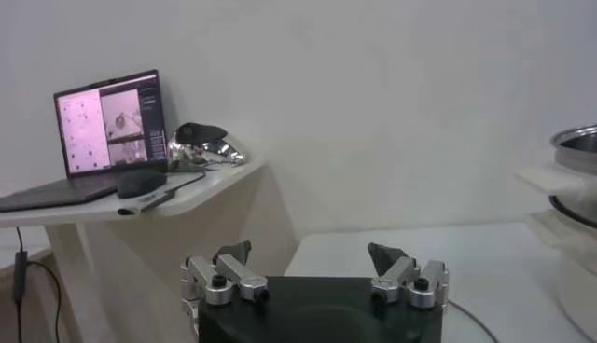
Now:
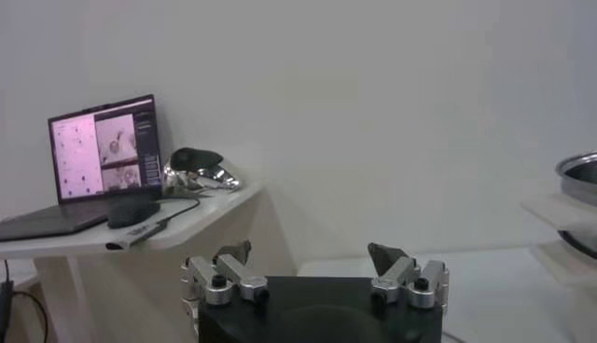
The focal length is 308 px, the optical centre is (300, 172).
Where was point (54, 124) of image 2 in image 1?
[60, 99]
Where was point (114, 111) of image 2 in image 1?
[119, 86]
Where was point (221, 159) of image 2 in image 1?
[225, 134]
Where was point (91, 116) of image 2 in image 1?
[97, 91]
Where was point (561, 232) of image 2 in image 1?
[551, 198]
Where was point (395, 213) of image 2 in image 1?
[395, 188]
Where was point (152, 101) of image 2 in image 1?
[156, 76]
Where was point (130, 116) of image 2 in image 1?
[135, 91]
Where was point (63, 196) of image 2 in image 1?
[71, 170]
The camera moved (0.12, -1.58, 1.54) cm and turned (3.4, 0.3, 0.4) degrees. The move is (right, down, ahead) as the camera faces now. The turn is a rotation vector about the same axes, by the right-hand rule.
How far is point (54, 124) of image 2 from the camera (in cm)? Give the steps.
Same point in image 1: (60, 99)
Lens distortion: small
With the camera's turn undone = (60, 99) rotated by (-3.4, -0.3, -0.4) degrees = (60, 119)
Parallax in x = 60 - 54 = 6 px, too small to triangulate
Estimated depth ≈ 81.5 cm
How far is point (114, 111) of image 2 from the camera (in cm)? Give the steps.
Same point in image 1: (119, 86)
Lens distortion: small
With the camera's turn undone = (119, 86) rotated by (-3.4, -0.3, -0.4) degrees = (119, 106)
Parallax in x = 119 - 114 = 5 px, too small to triangulate
Estimated depth ≈ 76.5 cm
